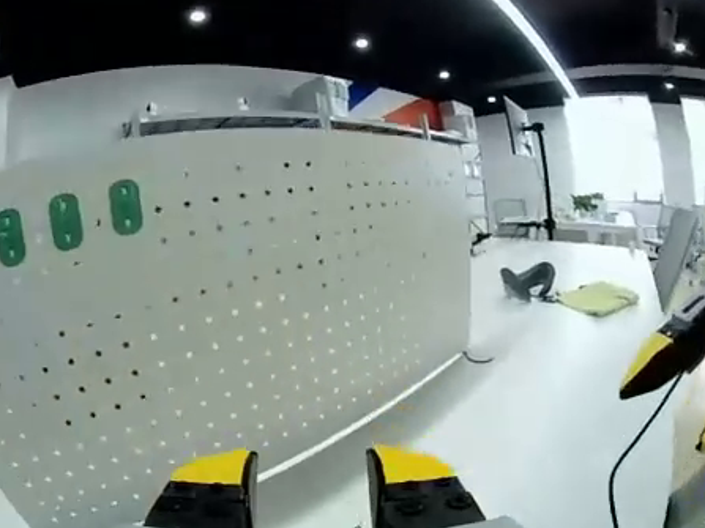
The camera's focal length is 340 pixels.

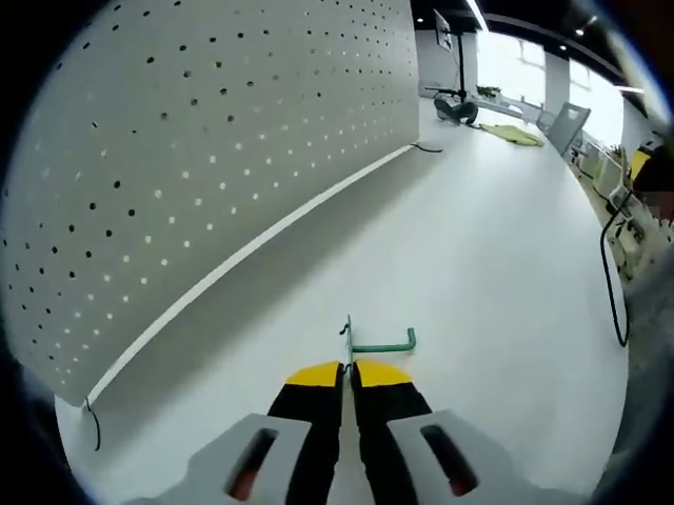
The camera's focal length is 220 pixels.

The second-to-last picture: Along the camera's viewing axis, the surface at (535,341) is 58.9 cm out.
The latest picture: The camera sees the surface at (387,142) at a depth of 32.0 cm.
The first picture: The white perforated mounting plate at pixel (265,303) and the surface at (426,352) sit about 29.1 cm from each other.
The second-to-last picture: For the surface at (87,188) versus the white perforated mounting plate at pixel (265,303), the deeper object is the white perforated mounting plate at pixel (265,303).
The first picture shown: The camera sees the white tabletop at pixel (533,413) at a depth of 37.6 cm.
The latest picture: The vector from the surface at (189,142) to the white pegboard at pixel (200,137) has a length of 1.0 cm.
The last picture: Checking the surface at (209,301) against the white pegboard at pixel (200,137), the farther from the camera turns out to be the surface at (209,301).
